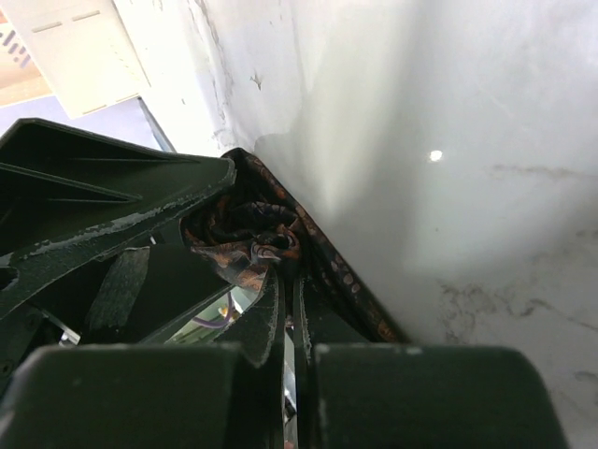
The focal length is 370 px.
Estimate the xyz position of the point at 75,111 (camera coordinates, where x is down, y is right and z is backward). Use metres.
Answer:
(-0.118, -0.232, -0.377)

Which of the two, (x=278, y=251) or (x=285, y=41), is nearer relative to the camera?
(x=285, y=41)

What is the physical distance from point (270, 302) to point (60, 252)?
0.223 feet

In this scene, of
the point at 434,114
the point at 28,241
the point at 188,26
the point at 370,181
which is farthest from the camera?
the point at 188,26

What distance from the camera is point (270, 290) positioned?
0.116 metres

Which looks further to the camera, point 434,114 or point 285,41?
point 285,41

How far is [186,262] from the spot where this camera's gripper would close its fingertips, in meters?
0.065

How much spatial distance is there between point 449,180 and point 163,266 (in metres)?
0.158

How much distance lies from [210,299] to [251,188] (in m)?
0.057

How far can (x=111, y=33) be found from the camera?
0.358m

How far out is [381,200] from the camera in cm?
8.4

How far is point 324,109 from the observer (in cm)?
8.7

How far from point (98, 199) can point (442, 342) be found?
4.67 inches

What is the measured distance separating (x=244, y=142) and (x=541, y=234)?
0.134 m

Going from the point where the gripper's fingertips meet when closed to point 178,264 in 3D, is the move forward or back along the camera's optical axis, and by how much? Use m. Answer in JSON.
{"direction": "forward", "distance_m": 0.036}

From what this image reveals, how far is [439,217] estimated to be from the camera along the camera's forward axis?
0.224 feet

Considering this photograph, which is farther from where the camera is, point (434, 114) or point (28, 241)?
point (28, 241)

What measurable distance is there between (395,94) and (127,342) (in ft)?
0.508

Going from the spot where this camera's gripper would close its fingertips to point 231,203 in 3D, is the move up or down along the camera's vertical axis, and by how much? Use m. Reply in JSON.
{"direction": "up", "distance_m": 0.030}

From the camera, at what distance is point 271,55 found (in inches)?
3.88

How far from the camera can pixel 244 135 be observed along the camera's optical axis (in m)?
0.159

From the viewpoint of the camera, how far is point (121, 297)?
176 millimetres

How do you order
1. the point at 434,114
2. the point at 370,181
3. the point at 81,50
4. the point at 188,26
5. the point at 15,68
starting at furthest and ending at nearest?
the point at 15,68
the point at 81,50
the point at 188,26
the point at 370,181
the point at 434,114

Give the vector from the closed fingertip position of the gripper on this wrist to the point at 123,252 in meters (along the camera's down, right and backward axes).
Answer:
(-0.007, -0.091, -0.045)

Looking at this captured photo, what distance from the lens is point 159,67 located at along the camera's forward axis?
0.285 meters

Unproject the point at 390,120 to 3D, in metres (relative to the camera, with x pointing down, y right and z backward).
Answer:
(-0.020, 0.017, -0.068)

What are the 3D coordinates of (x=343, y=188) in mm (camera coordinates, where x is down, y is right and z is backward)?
(-10, 12, -99)
